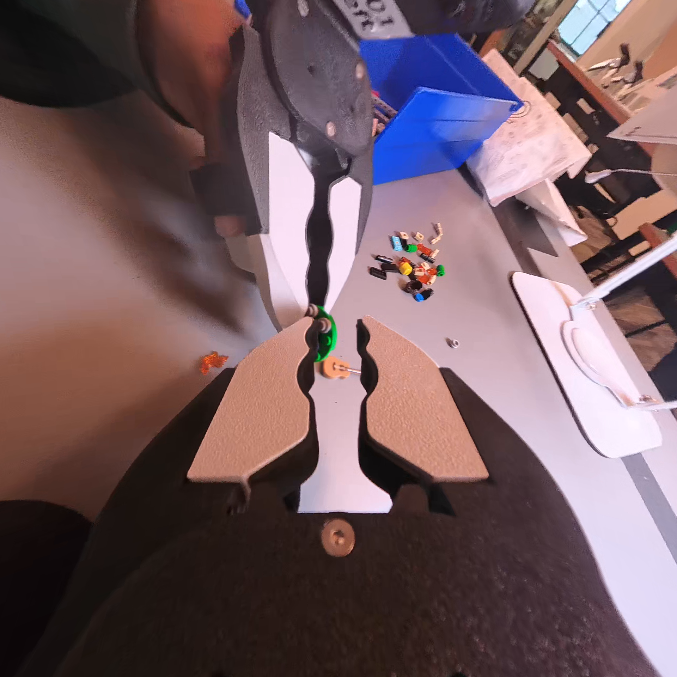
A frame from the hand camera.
### Report the depth value at the spot at pixel <457, 175>. Use inches. Use a full sentence.
The spot at pixel <457, 175> appears at a camera distance of 17.3 inches.

### The spot at pixel <554, 92> is how far from the spot at pixel <493, 74>? Use inches. Use a full sentence.
The real-world distance between the spot at pixel <493, 74> and the spot at pixel <554, 92> is approximately 76.6 inches.

### What's the depth of the spot at pixel <584, 418> in this frame? Use inches. Use a full sentence.
The depth of the spot at pixel <584, 418> is 11.3 inches.

### what is distance of the spot at pixel <301, 475> to the camera
Use inches. Use a full sentence.
In this image, the depth of the spot at pixel <301, 475> is roughly 3.0 inches.

### From where this photo was taken, how far away is the spot at pixel <440, 139>? Use inches. Use a full sentence.
In camera coordinates, the spot at pixel <440, 139> has a depth of 12.4 inches.

### What's the depth of the spot at pixel <554, 92> in this frame? Use inches. Use a full sentence.
In camera coordinates, the spot at pixel <554, 92> has a depth of 64.4 inches.

### depth of the spot at pixel <493, 74>
Use inches. Use a full sentence.
From the lens, the spot at pixel <493, 74> is about 15.0 inches away.

